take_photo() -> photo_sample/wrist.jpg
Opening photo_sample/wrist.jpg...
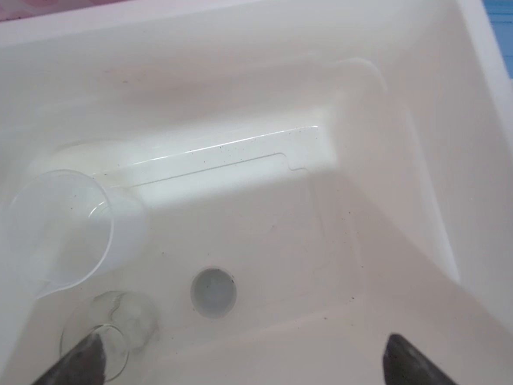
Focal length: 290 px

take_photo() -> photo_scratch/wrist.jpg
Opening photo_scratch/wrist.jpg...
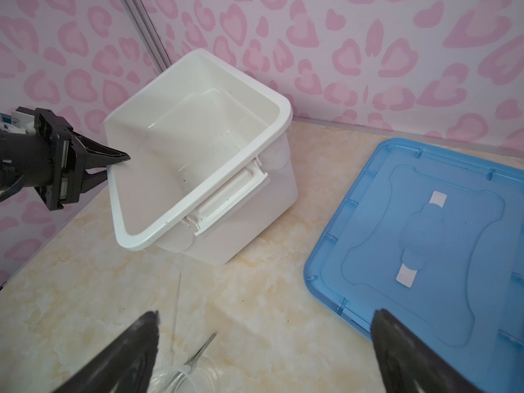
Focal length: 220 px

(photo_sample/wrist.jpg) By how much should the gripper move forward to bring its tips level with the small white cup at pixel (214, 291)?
15 centimeters.
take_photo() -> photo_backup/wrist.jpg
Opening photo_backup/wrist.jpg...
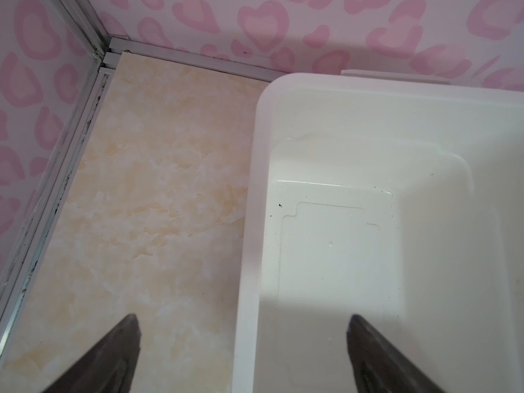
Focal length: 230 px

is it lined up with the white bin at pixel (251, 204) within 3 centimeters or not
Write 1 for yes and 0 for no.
1
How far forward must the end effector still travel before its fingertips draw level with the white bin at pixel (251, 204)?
8 centimeters.
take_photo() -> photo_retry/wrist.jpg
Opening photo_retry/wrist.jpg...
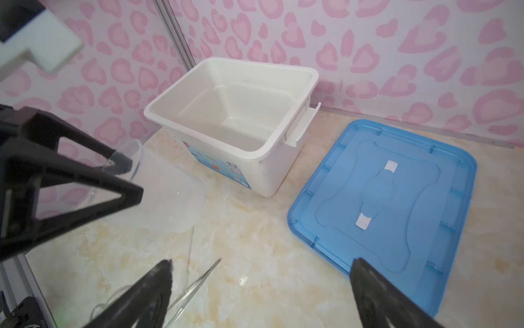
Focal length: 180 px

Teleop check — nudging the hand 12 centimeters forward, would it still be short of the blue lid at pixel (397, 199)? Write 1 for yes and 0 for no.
1
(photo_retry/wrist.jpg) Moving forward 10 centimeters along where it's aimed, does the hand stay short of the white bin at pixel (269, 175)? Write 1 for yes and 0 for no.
1
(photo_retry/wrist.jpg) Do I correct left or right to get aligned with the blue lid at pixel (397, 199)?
Right.
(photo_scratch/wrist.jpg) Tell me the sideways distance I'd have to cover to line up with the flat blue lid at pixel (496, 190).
Right: 37 centimeters.
